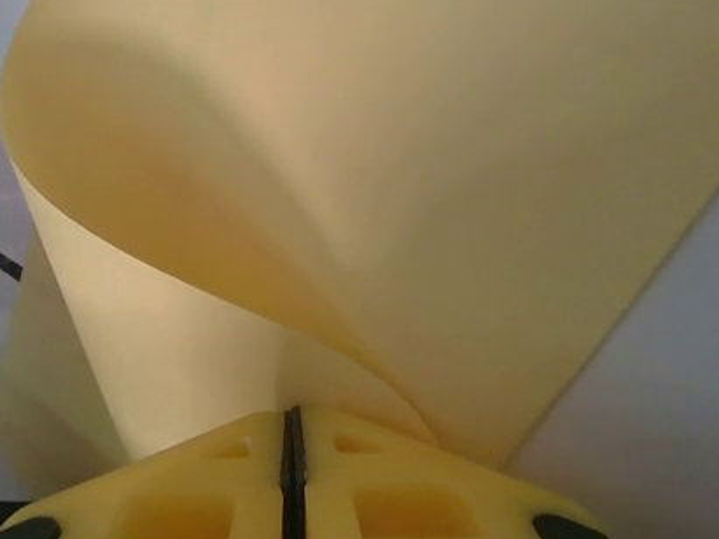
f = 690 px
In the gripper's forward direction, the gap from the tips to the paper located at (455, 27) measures 10 mm.
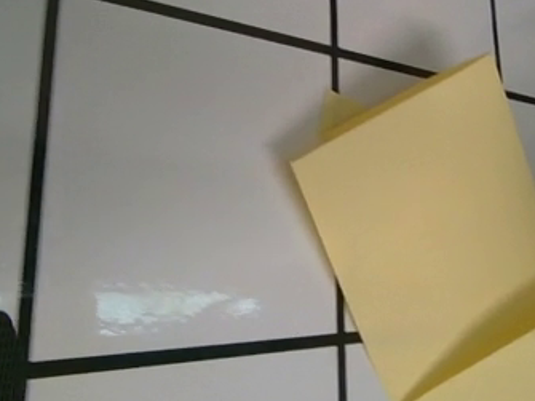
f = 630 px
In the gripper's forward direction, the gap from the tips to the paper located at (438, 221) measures 120 mm.
